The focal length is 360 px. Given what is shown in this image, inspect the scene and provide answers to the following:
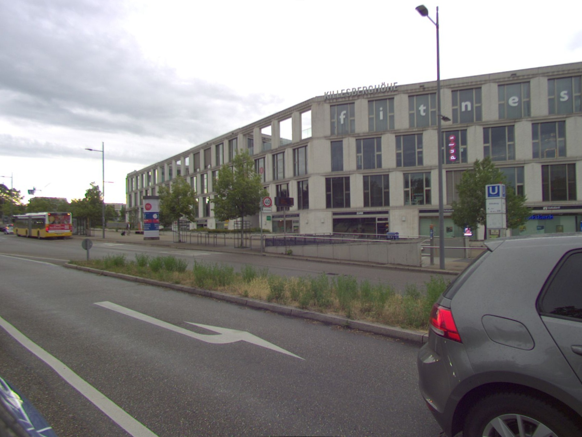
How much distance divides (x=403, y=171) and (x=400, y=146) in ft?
8.49

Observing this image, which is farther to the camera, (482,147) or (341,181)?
(341,181)

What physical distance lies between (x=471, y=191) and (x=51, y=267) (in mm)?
25600

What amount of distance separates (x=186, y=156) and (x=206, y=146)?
734cm

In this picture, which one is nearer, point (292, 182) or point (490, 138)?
point (490, 138)

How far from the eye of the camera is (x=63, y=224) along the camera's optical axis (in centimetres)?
4228

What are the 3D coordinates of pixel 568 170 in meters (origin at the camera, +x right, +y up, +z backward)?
(25.71, 4.34, -32.74)

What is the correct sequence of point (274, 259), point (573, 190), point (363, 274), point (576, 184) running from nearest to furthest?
point (363, 274) → point (274, 259) → point (576, 184) → point (573, 190)

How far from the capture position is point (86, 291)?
27.5 feet

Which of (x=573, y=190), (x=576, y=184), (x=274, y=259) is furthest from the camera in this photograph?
(x=573, y=190)

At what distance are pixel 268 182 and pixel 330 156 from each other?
10376 mm

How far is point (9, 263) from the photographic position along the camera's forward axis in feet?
49.9

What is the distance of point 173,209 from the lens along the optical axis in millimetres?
29233

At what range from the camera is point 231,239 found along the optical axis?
3557 centimetres

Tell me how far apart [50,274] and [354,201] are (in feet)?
102

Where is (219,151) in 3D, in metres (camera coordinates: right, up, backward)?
(-11.58, 10.64, -59.90)

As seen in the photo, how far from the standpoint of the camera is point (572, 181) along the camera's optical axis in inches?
1288

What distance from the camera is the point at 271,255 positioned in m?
20.2

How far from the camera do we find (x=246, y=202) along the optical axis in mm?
24739

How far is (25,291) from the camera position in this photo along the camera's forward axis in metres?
8.44

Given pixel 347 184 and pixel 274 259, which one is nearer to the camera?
pixel 274 259

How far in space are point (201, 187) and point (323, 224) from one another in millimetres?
30905

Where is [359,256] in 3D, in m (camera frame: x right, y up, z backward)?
(3.20, -1.70, -16.78)
